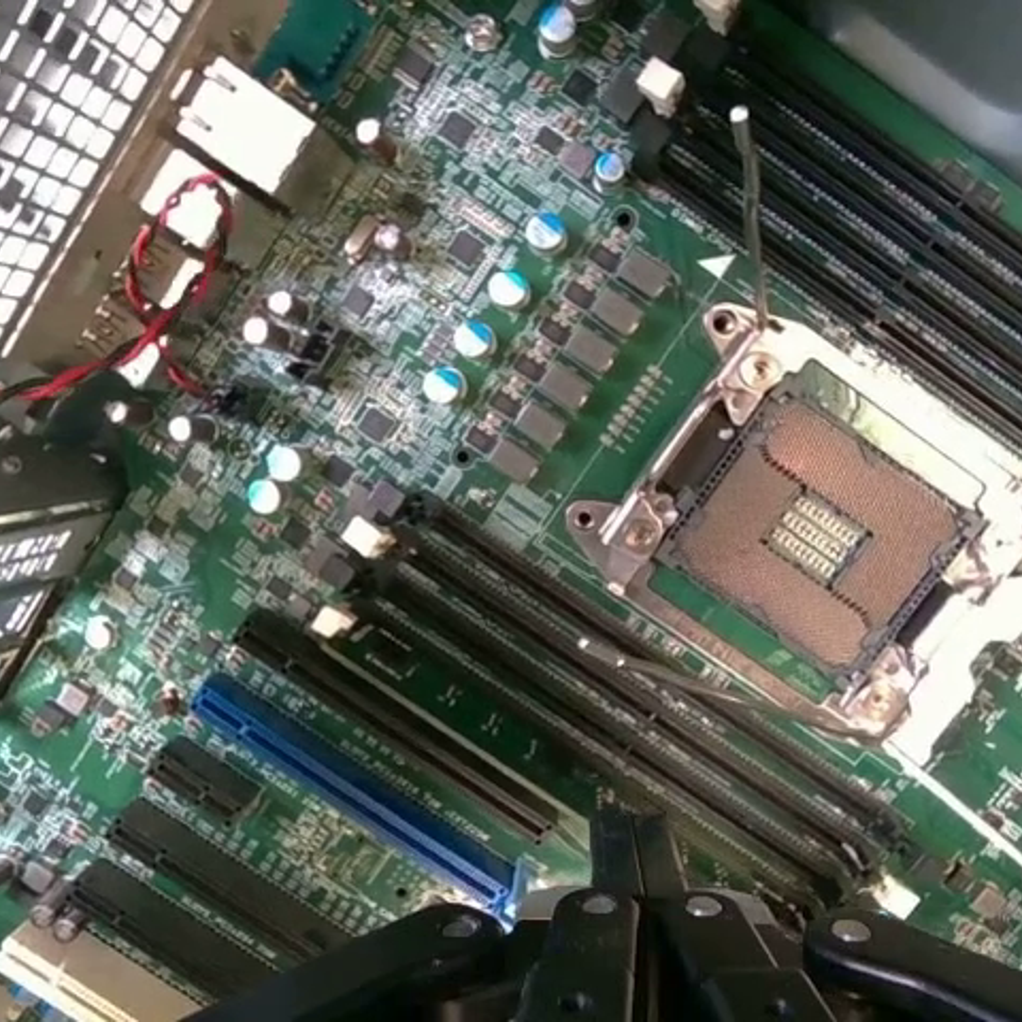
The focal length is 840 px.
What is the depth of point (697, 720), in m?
0.208
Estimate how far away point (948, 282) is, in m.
0.191
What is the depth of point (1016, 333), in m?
0.193
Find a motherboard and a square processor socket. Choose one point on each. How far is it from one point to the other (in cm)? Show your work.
Motherboard: pixel (524, 533), depth ~ 20.4 cm
Square processor socket: pixel (808, 531), depth ~ 20.1 cm
Difference in the image plane ~ 6.8 cm
Depth difference = 20.4 - 20.1 = 0.3 cm
Distance = sqrt(difference in the image plane**2 + depth difference**2) = sqrt(6.8**2 + 0.3**2) = 6.8 cm
